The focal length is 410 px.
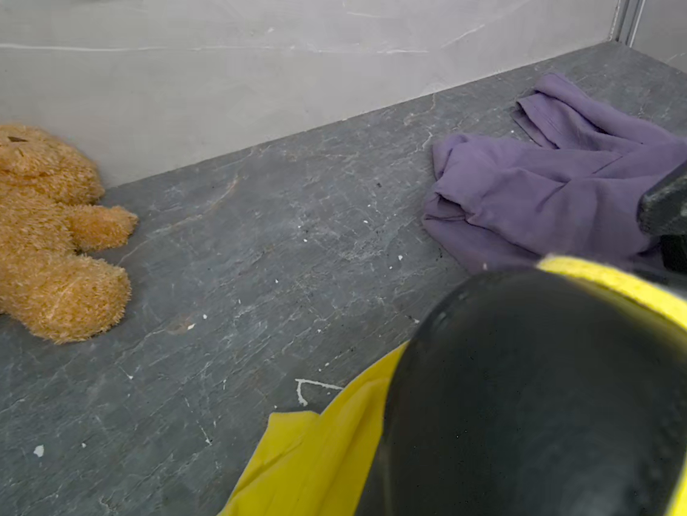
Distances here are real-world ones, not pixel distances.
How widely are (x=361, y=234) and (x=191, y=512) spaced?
0.269 meters

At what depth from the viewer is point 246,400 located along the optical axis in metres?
0.381

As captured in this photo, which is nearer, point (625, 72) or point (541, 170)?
point (541, 170)

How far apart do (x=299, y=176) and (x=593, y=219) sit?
0.370m

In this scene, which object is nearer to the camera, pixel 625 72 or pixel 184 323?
pixel 184 323

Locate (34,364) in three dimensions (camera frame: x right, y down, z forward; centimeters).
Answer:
(-27.6, 8.7, 44.9)

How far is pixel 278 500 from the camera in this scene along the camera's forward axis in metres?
0.281

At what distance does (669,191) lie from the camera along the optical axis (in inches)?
4.65

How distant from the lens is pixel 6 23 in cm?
48.7

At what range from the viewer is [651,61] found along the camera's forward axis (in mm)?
622

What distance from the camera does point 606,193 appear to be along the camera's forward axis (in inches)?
14.77

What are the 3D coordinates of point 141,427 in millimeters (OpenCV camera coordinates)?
(-158, 125, 386)

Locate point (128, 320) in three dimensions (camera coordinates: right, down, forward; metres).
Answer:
(-0.206, 0.053, 0.461)

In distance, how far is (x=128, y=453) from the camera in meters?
0.375

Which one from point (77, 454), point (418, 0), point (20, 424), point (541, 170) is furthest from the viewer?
point (418, 0)

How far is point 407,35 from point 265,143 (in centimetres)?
27.1

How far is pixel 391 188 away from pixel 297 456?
316 millimetres

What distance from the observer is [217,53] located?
55.5 centimetres

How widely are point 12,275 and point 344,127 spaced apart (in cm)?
40.5

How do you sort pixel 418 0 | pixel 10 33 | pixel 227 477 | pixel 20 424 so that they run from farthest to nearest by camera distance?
pixel 418 0, pixel 10 33, pixel 20 424, pixel 227 477

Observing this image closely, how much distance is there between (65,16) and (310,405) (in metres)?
0.479

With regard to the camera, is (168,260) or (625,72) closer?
(168,260)

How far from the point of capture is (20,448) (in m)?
0.398
